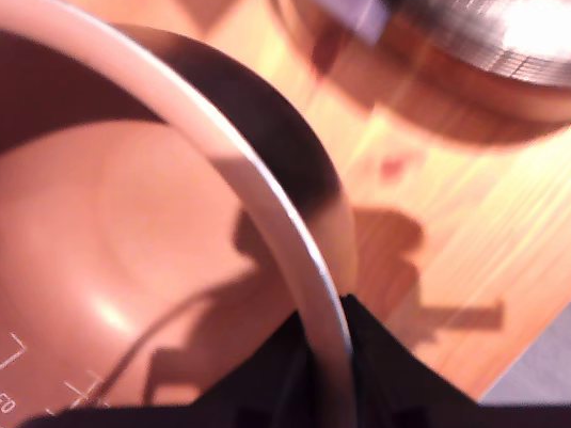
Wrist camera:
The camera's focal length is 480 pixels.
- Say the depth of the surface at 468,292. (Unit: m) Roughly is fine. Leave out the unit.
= 0.36
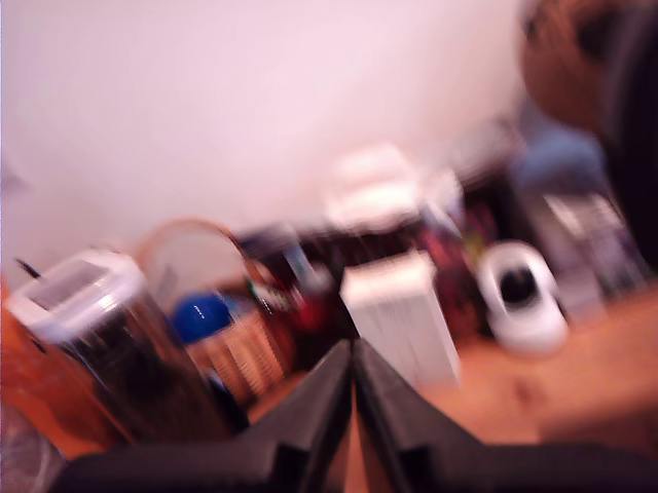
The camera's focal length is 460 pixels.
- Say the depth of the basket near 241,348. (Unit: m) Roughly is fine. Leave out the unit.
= 0.54
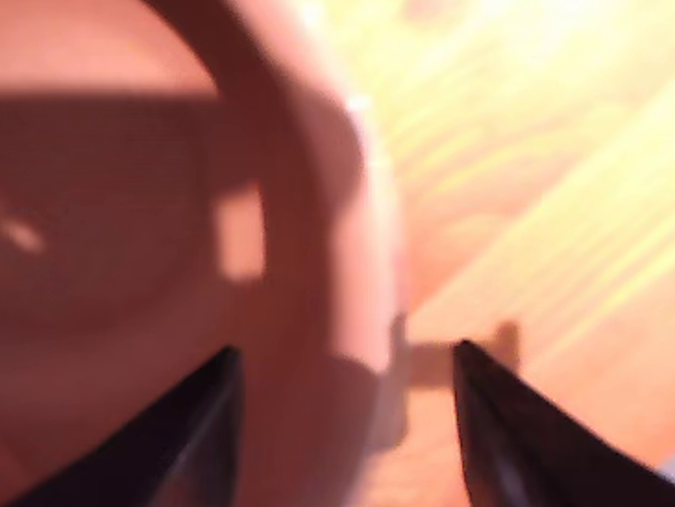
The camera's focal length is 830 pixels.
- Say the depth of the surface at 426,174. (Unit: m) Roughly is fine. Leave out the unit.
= 0.24
